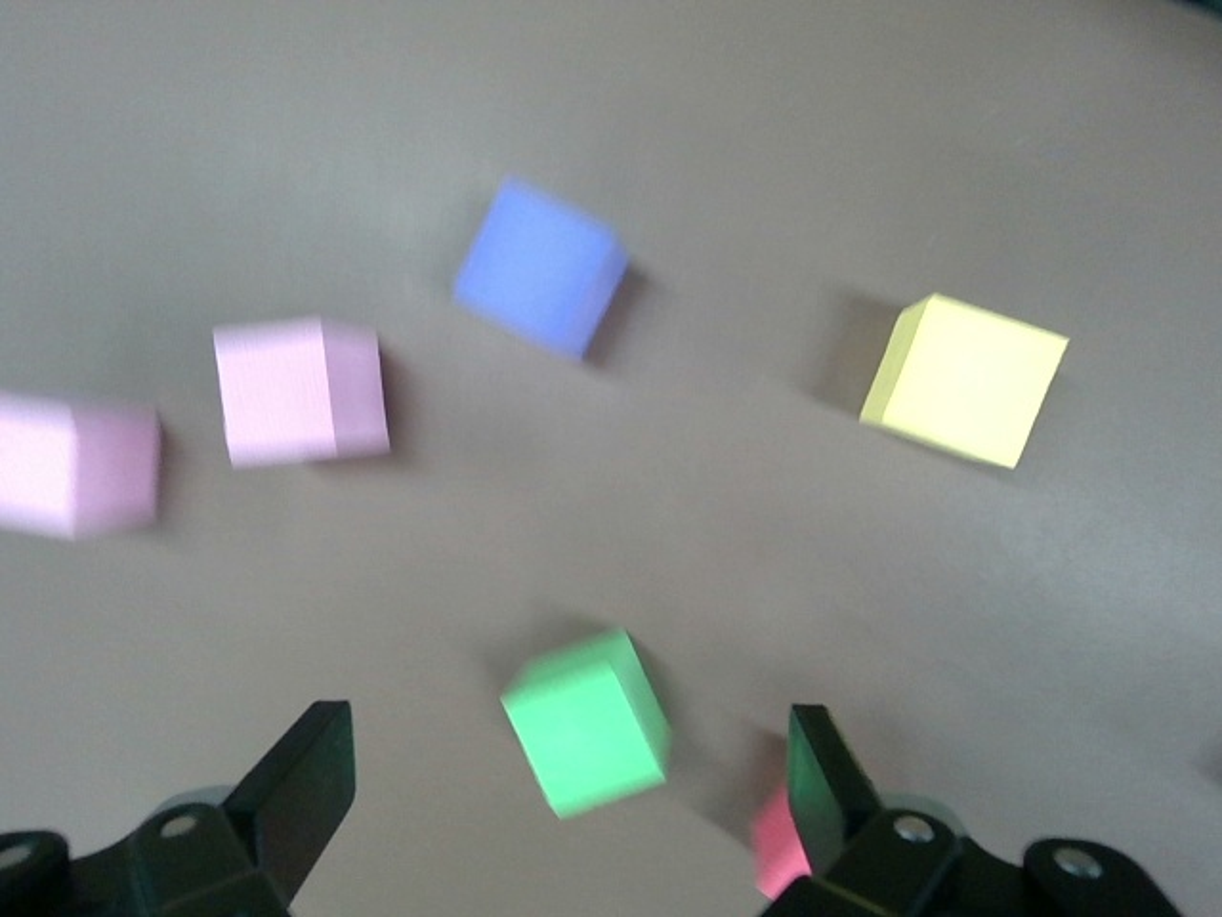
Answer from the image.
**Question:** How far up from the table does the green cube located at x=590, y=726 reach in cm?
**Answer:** 6.0

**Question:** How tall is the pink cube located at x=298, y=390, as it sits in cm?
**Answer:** 6.2

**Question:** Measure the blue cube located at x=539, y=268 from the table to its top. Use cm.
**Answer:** 6.1

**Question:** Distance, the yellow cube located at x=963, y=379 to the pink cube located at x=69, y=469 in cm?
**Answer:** 45.5

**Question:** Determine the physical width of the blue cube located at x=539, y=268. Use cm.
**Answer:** 7.7

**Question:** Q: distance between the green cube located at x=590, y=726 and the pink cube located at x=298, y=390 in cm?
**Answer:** 22.3

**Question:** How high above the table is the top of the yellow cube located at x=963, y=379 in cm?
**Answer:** 6.3

